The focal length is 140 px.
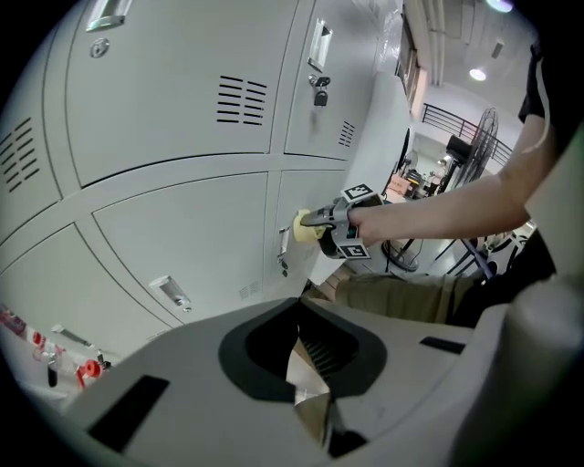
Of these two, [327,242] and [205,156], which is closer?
[205,156]

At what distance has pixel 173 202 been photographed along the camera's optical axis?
0.475ft

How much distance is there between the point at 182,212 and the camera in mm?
160

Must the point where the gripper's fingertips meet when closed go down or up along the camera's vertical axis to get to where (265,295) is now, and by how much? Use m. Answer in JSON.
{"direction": "down", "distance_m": 0.192}

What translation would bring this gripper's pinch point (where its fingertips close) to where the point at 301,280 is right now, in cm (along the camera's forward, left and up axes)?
(60.8, -2.8, -20.9)

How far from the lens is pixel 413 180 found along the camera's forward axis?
376.8 centimetres

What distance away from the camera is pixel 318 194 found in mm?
378

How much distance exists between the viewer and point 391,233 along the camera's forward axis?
215 mm

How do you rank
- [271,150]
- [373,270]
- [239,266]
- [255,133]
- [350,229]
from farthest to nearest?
[373,270], [239,266], [350,229], [271,150], [255,133]

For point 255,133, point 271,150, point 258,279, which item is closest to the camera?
point 255,133

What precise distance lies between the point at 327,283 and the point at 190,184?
94.8 cm

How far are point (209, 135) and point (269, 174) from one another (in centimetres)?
11.8

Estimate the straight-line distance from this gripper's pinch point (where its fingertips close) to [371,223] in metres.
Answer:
0.20

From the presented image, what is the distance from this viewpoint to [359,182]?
18.74 inches

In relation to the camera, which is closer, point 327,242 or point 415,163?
point 327,242

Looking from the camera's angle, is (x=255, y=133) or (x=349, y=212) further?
(x=349, y=212)

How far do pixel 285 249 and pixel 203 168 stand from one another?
0.31 meters

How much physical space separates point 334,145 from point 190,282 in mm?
450

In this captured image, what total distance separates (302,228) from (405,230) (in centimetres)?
23.5

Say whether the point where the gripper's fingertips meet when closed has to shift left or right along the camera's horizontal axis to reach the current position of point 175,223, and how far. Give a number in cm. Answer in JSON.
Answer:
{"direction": "left", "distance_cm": 17.8}

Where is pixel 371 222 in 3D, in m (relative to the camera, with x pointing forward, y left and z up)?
(0.234, -0.141, 0.018)

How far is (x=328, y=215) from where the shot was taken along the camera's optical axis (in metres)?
0.30

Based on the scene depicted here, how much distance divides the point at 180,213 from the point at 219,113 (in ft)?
0.47

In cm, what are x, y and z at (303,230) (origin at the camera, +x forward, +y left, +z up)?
(36.2, -2.2, 0.5)

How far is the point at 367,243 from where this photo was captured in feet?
0.82

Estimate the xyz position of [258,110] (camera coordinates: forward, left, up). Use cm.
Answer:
(15.4, 5.1, 17.2)

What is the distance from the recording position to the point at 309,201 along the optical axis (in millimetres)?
367
